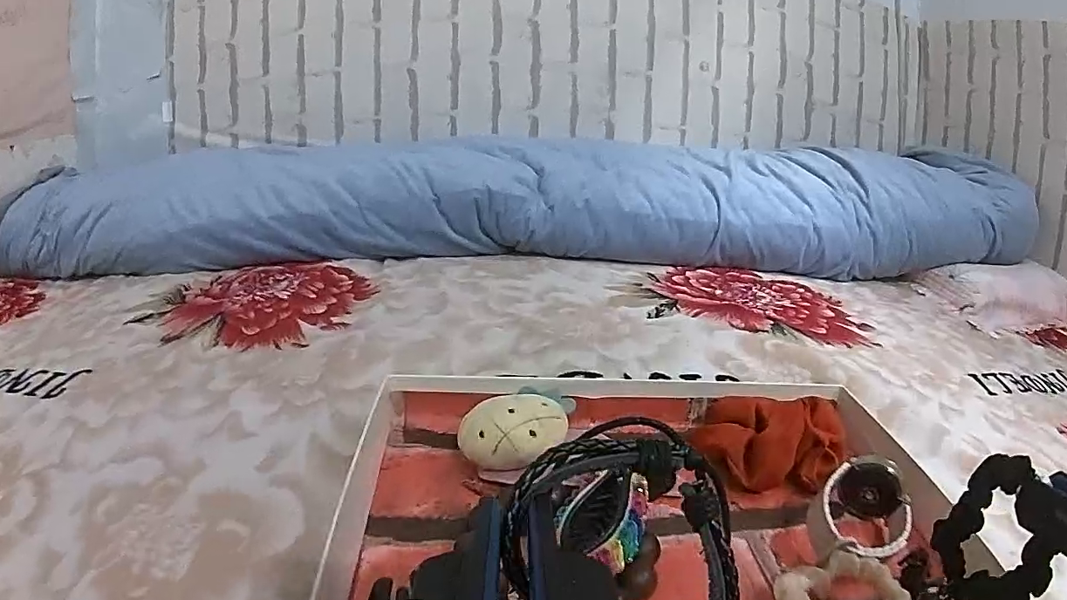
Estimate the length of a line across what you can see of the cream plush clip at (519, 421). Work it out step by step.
True size ~ 5.6 cm
Opposite edges: (471, 462), (550, 397)
Size in pixels = sqrt((550 - 471)**2 + (462 - 397)**2) = 102 px
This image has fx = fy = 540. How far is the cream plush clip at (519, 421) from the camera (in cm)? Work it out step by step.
Distance = focal length * true size / size in pixels = 540 * 5.6 / 102 = 29.6 cm
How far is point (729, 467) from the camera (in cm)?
30.8
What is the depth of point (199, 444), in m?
0.310
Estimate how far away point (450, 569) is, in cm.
9.4
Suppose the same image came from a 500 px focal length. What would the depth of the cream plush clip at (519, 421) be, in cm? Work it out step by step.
Distance = focal length * true size / size in pixels = 500 * 5.6 / 102 = 27.5 cm
